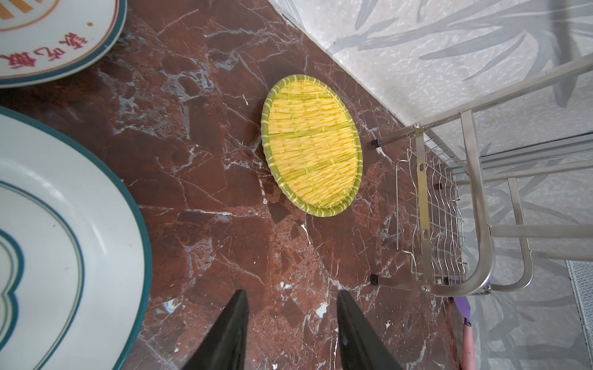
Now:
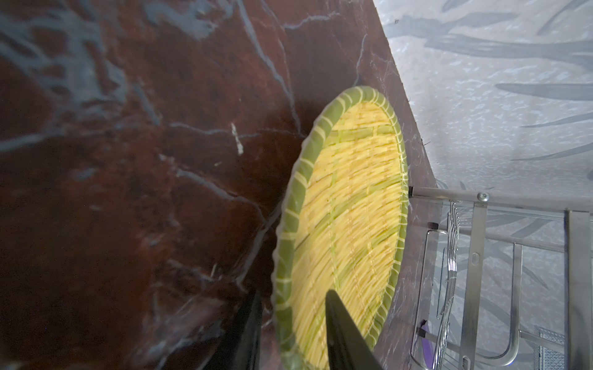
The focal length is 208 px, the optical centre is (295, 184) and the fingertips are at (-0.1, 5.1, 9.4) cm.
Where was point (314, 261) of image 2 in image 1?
[286, 149]
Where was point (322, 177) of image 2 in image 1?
[283, 112]
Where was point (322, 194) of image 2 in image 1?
[285, 120]
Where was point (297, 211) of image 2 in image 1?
[267, 119]
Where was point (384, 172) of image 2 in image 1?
[334, 120]
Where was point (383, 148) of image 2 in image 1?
[327, 106]
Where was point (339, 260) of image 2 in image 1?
[307, 160]
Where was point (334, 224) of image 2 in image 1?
[299, 139]
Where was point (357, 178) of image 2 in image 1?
[312, 120]
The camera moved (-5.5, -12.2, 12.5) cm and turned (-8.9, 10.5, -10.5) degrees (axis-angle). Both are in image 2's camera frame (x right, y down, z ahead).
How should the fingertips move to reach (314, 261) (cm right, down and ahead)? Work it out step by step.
In image 1: (286, 149)
Lens distortion: small
Without the rotation = (286, 149) rotated by (8.9, -10.5, 10.5) degrees = (256, 109)
Shift in y = 109 - 261 = -152 px
Pixels from centre = 109 - 184 = -75 px
Depth = (focal length * move down - pixels from centre * move ahead) / shift = (208 * (-12.2) - (-75) * 12.5) / (-152) = (-2537.6 - (-937.5)) / (-152) = -1600.1 / (-152) = 10.5 cm
Right of the camera ≈ 1.0 cm
Down from the camera ≈ 3.6 cm
From the fingertips = (right, down, depth) - fingertips = (1.0, 3.6, 10.5) - (-0.1, 5.1, 9.4) = (1.1, -1.5, 1.1) cm
If I closed now, would that point be between the fingertips? no
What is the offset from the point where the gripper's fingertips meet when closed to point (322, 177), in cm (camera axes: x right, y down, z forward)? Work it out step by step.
In image 1: (283, 112)
Lens distortion: small, but non-square pixels can throw off triangulation
Depth ≈ 10.7 cm
Right of the camera = (x - centre x) * depth / focal length = (322 - 295) * 10.7 / 208 = 1.4 cm
Down from the camera = (y - centre y) * depth / focal length = (177 - 184) * 10.7 / 208 = -0.4 cm
From the fingertips = (right, down, depth) - fingertips = (1.4, -0.4, 10.7) - (-0.1, 5.1, 9.4) = (1.5, -5.5, 1.3) cm
If I closed now, would that point be between the fingertips? no
